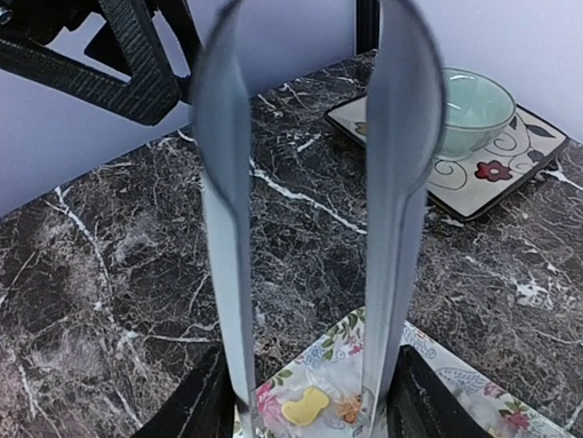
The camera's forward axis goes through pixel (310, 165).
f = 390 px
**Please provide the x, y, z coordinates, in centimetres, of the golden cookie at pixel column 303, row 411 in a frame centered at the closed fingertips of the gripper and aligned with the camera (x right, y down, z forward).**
[-0.4, 9.4, 10.9]

